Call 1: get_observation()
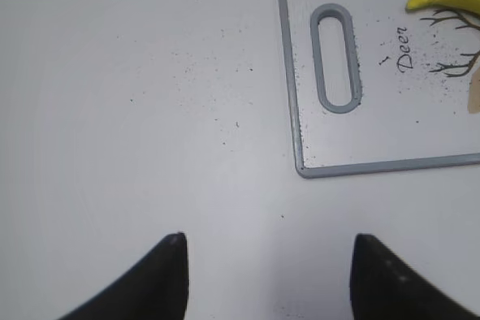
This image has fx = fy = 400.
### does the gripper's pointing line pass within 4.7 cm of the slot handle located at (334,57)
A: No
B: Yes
A: No

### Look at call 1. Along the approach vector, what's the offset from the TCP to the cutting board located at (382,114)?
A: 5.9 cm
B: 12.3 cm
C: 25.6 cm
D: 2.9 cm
C: 25.6 cm

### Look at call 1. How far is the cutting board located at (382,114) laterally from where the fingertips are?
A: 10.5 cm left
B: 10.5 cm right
B: 10.5 cm right

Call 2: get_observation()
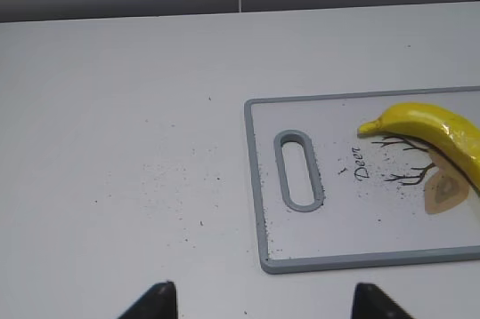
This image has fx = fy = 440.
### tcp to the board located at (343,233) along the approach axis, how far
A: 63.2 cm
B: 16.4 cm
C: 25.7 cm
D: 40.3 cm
C: 25.7 cm

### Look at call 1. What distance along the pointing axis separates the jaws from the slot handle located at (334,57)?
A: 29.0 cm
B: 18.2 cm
A: 29.0 cm

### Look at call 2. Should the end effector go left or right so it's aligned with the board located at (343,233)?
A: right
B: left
A: right

